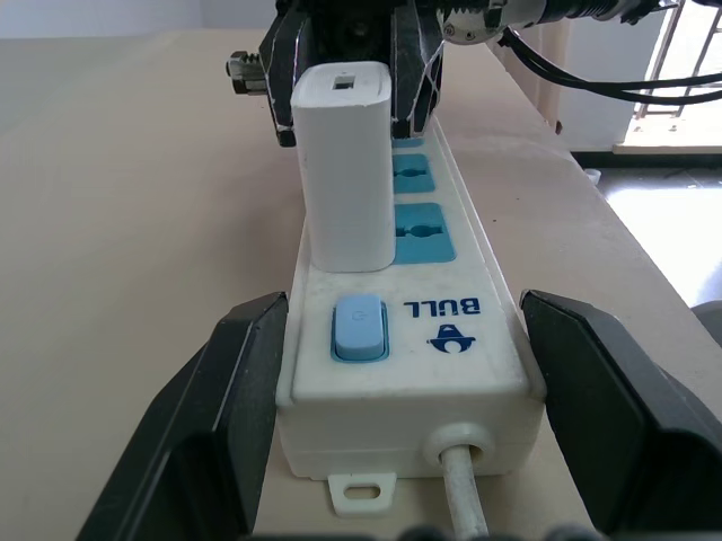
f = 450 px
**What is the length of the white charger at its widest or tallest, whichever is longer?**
Somewhere around 0.055 m.

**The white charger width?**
It's about 0.021 m across.

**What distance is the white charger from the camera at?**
Around 0.100 m.

